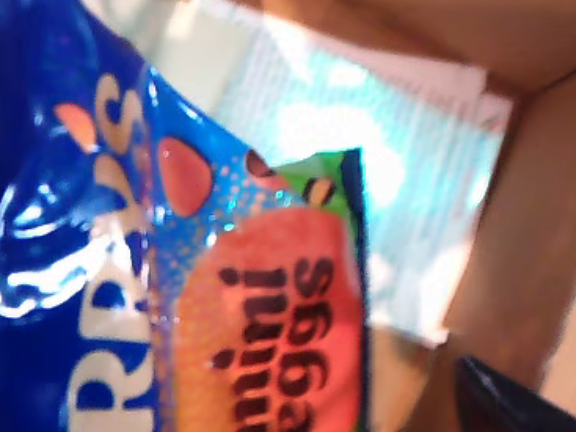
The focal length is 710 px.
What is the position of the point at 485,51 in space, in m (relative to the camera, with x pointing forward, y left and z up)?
(0.208, -0.057, 0.047)

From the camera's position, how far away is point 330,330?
0.489ft

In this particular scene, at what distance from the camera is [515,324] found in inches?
6.66

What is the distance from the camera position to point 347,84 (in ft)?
0.692

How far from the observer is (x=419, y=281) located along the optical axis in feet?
0.678

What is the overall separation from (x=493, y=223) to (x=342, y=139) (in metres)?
0.049

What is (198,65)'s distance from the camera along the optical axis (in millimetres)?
198

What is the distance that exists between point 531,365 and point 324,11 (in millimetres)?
117

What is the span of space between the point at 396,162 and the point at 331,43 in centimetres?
4.0

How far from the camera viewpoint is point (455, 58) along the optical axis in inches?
8.62

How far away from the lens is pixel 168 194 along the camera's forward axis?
0.430 feet

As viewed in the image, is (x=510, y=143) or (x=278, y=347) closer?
(x=278, y=347)

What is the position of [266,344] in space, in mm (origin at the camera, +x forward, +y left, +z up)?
(140, 4, -26)

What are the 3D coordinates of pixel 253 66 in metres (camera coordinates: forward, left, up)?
(0.204, 0.010, 0.043)

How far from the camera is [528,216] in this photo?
18.7cm

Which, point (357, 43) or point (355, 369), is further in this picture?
point (357, 43)

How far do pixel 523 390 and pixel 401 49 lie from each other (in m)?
0.128

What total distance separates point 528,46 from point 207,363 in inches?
4.97

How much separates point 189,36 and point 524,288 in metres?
0.111

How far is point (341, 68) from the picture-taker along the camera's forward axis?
0.693 ft

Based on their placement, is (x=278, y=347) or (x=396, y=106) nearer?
(x=278, y=347)
